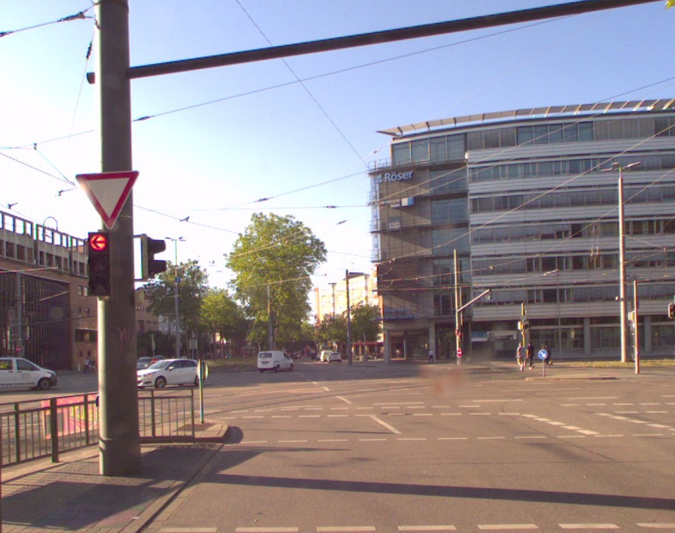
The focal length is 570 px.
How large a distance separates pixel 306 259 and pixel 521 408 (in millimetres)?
53292

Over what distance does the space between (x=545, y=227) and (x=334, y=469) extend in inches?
2292

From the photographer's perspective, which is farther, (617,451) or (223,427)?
(223,427)

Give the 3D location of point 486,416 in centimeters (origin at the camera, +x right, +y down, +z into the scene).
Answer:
(343, 344, 1314)

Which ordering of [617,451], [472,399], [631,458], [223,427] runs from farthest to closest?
[472,399] > [223,427] > [617,451] > [631,458]

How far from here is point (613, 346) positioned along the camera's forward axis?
2365 inches

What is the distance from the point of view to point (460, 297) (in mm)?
58706

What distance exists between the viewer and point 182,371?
1147 inches

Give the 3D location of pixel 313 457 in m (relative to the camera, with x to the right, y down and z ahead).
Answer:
(-0.37, 2.75, 8.08)

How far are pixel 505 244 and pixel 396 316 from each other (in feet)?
43.7

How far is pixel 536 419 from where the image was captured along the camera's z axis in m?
12.6

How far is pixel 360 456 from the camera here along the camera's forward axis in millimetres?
8102

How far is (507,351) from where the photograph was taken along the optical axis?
61746 mm

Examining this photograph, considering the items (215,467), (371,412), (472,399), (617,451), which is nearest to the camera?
(215,467)

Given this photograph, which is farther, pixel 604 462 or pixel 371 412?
pixel 371 412

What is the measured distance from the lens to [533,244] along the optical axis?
61028mm

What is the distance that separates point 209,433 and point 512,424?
20.1ft

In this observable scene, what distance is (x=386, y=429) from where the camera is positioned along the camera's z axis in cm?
1108

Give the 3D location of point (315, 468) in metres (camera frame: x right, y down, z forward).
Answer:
(-0.31, 2.67, 7.41)

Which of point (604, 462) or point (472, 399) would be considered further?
point (472, 399)

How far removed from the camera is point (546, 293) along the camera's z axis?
66223 mm

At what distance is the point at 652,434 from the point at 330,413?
23.1 feet

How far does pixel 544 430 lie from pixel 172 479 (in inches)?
285
